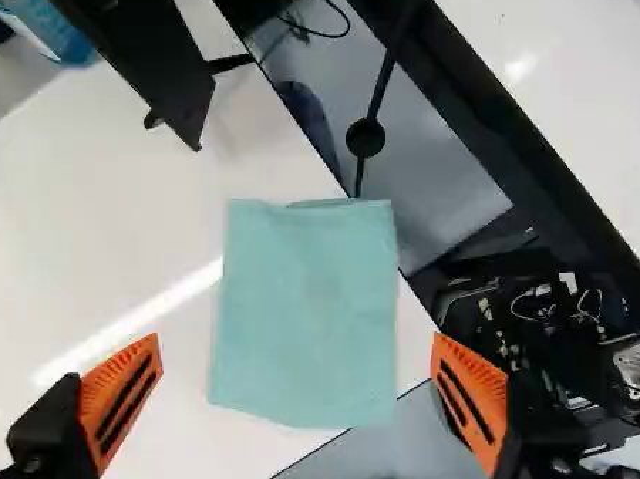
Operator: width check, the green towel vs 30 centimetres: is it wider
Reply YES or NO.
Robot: NO
